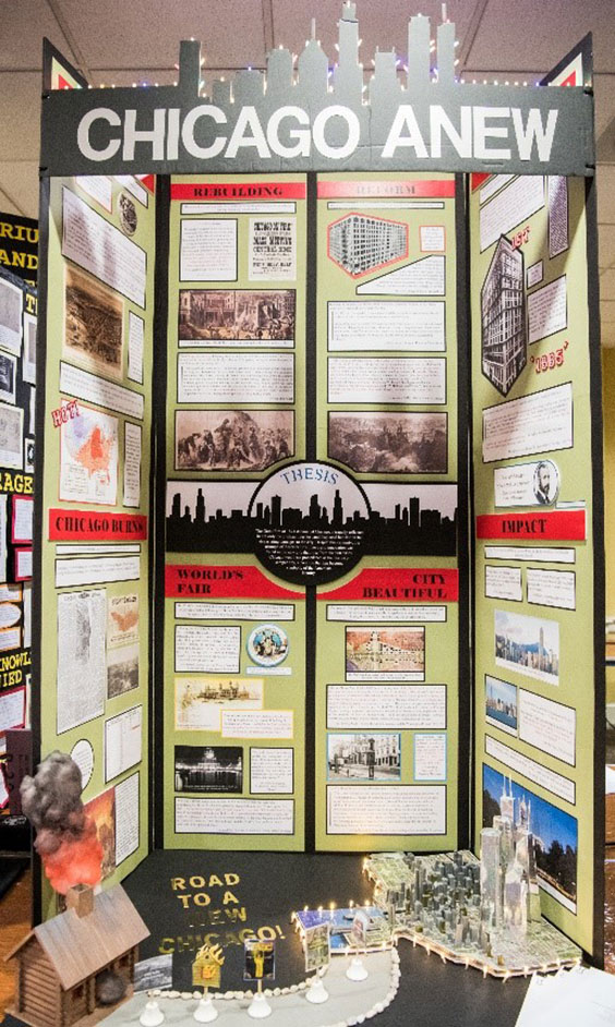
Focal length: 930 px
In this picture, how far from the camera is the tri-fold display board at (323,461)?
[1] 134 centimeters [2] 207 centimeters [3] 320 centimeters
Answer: 2
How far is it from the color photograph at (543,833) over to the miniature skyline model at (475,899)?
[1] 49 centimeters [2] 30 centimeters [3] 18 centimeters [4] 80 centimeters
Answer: 3
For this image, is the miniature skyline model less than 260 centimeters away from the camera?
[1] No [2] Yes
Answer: 2
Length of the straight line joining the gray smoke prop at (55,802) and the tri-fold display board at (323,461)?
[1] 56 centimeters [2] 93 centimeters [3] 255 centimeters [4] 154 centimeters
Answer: 2
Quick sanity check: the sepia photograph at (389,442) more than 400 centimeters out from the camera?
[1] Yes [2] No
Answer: 2
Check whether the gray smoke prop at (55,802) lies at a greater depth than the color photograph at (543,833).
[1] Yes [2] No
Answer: 2
